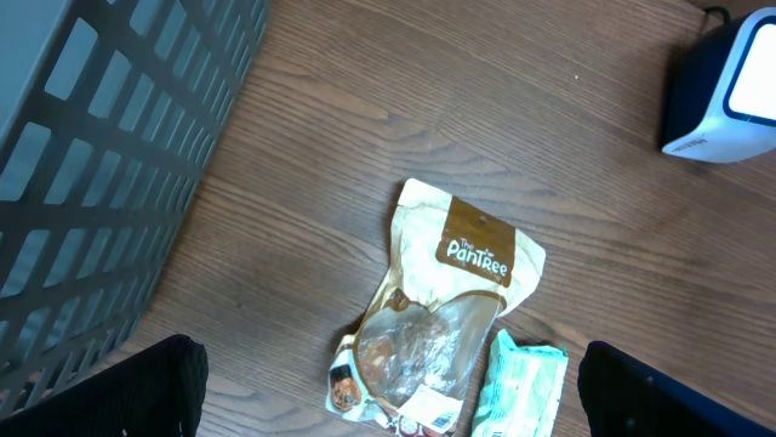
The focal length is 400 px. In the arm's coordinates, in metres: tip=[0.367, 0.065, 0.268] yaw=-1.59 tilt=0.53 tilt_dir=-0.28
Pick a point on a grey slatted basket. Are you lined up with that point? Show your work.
Grey slatted basket: at (125, 68)
Going straight down, the gripper lands at: (344, 271)
Offset right in the picture ≈ -0.101 m
Offset up in the picture ≈ 0.099 m
Picture right, in the arm's axes = (cos(yaw), sin(yaw)) = (cos(-1.59), sin(-1.59)) = (-0.019, -1.000)
Picture up, in the arm's axes = (-sin(yaw), cos(yaw)) = (1.000, -0.019)
Move = offset right · picture right + offset up · picture up = -0.101 · (-0.019, -1.000) + 0.099 · (1.000, -0.019) = (0.101, 0.099) m
Goal = tip + move = (0.367, 0.065) + (0.101, 0.099) = (0.468, 0.164) m
Length of the move = √(0.101² + 0.099²) = 0.141 m
Lined up (within 0.02 m)? 0.141 ≥ 0.02, so no
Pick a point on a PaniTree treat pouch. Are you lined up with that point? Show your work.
PaniTree treat pouch: at (467, 262)
Going straight down, the gripper lands at: (344, 271)
Offset right in the picture ≈ 0.101 m
Offset up in the picture ≈ 0.011 m
Picture right, in the arm's axes = (cos(yaw), sin(yaw)) = (cos(-1.59), sin(-1.59)) = (-0.019, -1.000)
Picture up, in the arm's axes = (-sin(yaw), cos(yaw)) = (1.000, -0.019)
Move = offset right · picture right + offset up · picture up = 0.101 · (-0.019, -1.000) + 0.011 · (1.000, -0.019) = (0.009, -0.101) m
Goal = tip + move = (0.367, 0.065) + (0.009, -0.101) = (0.376, -0.036) m
Length of the move = √(0.009² + (-0.101)²) = 0.101 m
Lined up (within 0.02 m)? 0.101 ≥ 0.02, so no
